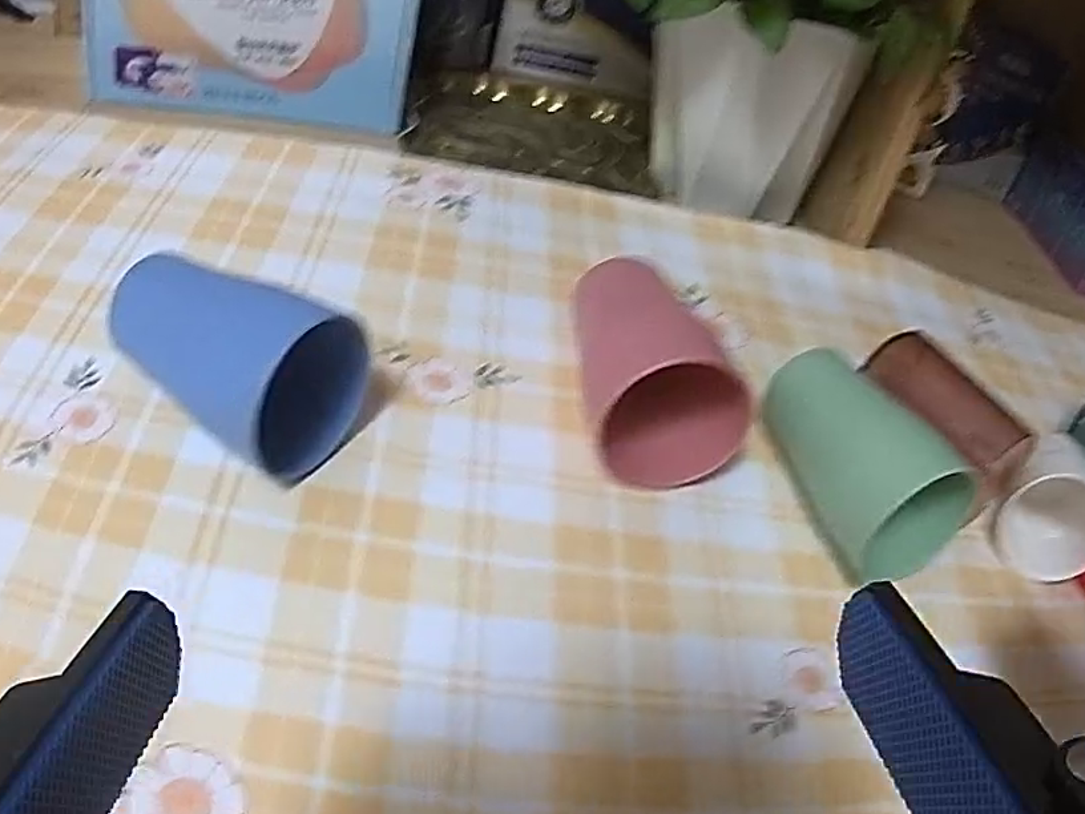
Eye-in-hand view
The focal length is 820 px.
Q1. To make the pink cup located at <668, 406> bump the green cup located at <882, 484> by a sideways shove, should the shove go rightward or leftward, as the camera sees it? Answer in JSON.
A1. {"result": "rightward"}

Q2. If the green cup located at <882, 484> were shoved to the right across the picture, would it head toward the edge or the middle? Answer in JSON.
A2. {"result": "the edge"}

